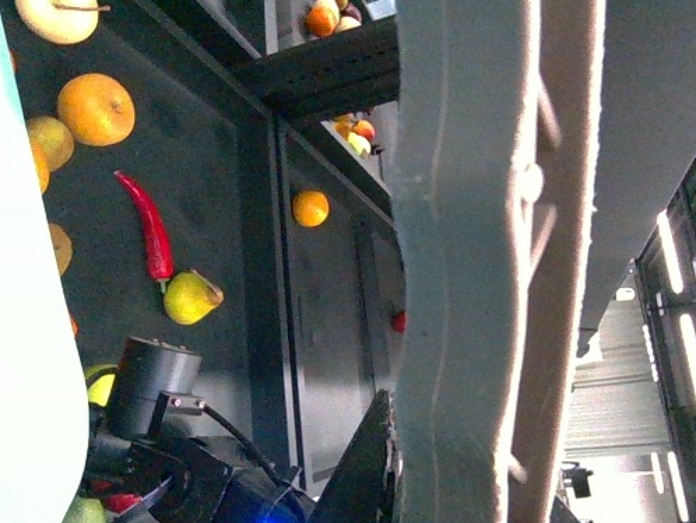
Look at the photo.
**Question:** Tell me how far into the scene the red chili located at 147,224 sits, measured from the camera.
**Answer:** Approximately 29.4 inches

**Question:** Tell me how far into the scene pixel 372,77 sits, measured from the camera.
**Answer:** Approximately 41.3 inches

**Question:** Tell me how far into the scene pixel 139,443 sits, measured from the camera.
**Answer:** Approximately 15.5 inches

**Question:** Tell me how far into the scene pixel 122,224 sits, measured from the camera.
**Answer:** Approximately 28.4 inches

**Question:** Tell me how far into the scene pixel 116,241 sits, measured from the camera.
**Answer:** Approximately 27.9 inches

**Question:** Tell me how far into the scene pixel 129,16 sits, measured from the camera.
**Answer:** Approximately 30.0 inches

